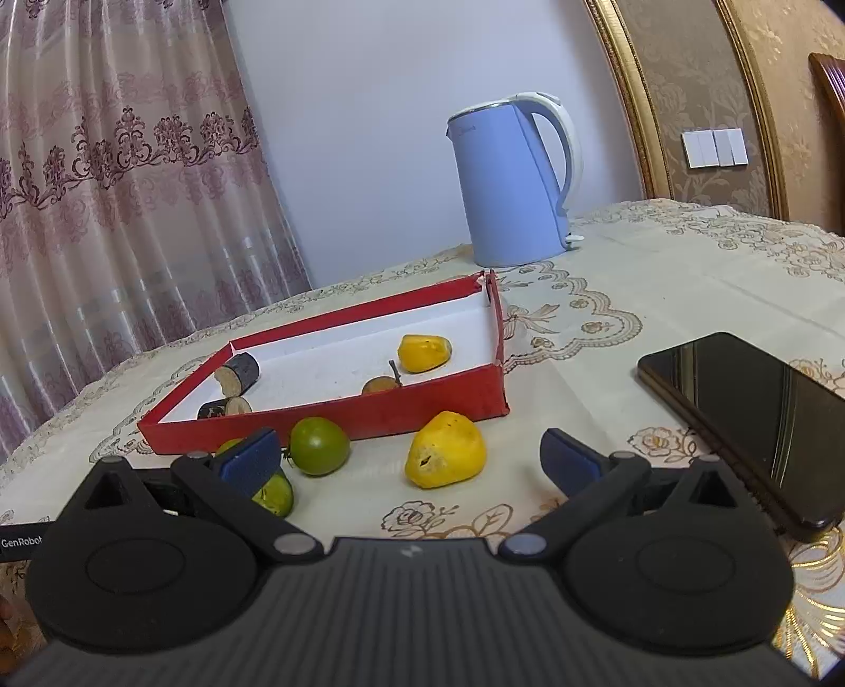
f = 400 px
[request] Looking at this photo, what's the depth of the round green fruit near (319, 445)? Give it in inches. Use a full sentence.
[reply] In camera coordinates, the round green fruit near (319, 445) has a depth of 8.2 in.
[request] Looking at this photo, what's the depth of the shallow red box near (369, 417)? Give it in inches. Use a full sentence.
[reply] In camera coordinates, the shallow red box near (369, 417) has a depth of 9.0 in.
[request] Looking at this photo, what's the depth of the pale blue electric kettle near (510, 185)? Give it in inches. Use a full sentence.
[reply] In camera coordinates, the pale blue electric kettle near (510, 185) has a depth of 19.0 in.
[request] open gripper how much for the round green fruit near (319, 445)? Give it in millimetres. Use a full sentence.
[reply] Measured across, the round green fruit near (319, 445) comes to 36 mm.
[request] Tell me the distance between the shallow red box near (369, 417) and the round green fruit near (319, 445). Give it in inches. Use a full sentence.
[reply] The shallow red box near (369, 417) and the round green fruit near (319, 445) sit about 1.4 in from each other.
